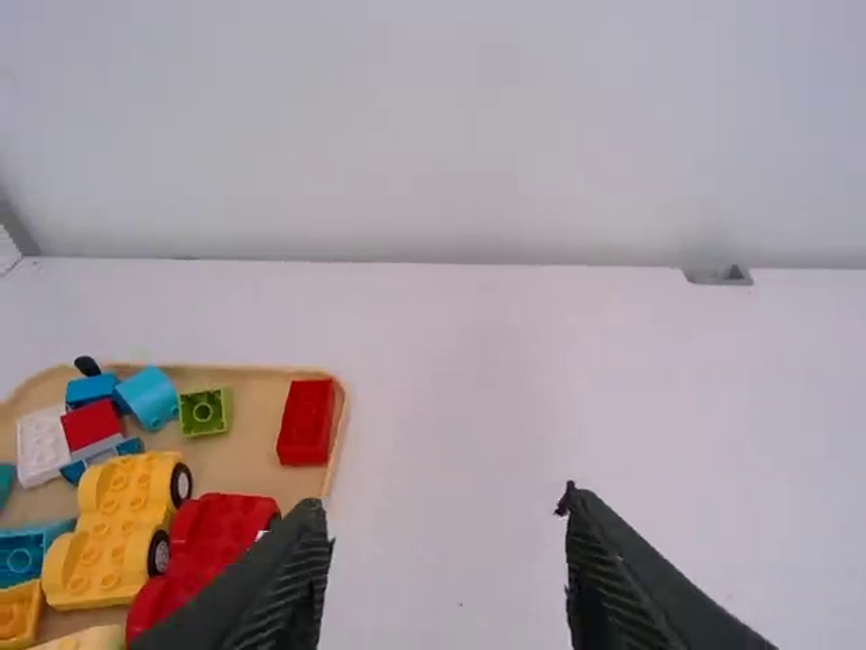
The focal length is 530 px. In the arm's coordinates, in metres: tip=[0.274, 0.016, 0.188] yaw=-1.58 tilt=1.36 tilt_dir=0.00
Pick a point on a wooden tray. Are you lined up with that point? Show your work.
Wooden tray: at (246, 462)
Going straight down, the gripper lands: below the picture
Offset right in the picture ≈ -0.147 m
Offset up in the picture ≈ 0.184 m
Picture right, in the arm's axes = (cos(yaw), sin(yaw)) = (cos(-1.58), sin(-1.58)) = (-0.009, -1.000)
Picture up, in the arm's axes = (-sin(yaw), cos(yaw)) = (1.000, -0.009)
Move = offset right × picture right + offset up × picture up = -0.147 × (-0.009, -1.000) + 0.184 × (1.000, -0.009) = (0.185, 0.145) m
New position = tip + move = (0.274, 0.016) + (0.185, 0.145) = (0.459, 0.161) m
Distance to move = √(0.185² + 0.145²) = 0.235 m
Lined up (within 0.02 m)? 0.235 ≥ 0.02, so no
